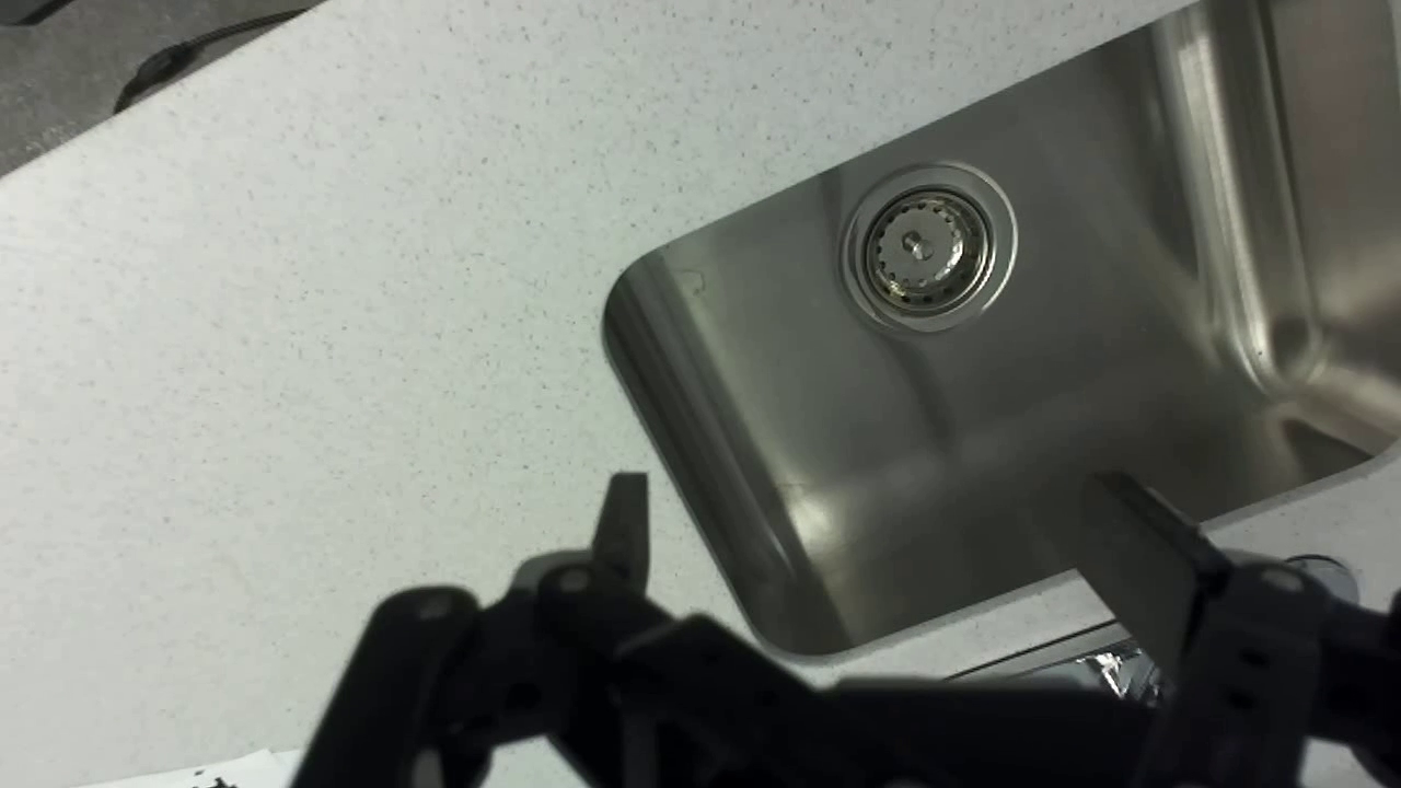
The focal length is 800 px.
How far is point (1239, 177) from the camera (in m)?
0.49
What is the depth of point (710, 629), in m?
0.10
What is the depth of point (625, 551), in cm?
12.7
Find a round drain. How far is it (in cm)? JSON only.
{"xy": [931, 231], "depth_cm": 54.7}
